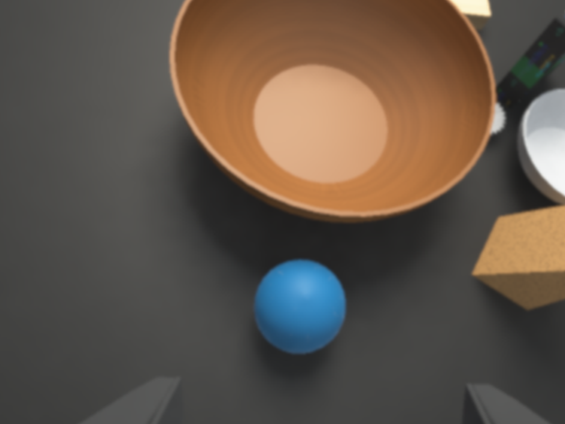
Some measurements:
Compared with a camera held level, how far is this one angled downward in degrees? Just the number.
68

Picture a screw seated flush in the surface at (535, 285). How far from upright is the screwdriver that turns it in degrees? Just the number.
90

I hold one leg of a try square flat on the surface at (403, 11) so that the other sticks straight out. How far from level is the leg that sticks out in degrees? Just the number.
27

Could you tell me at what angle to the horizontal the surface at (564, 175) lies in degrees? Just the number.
0

